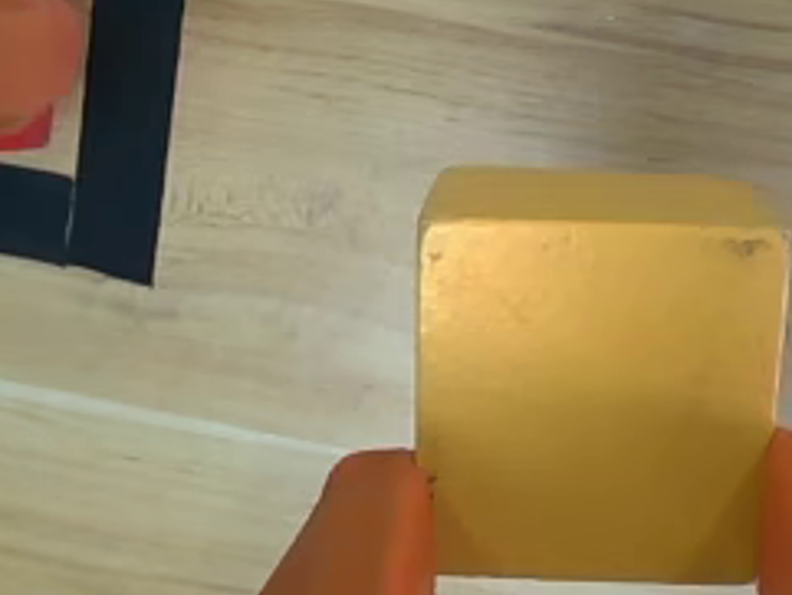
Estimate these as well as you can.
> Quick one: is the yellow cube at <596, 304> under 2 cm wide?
Nope
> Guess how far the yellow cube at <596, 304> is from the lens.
14.0 cm
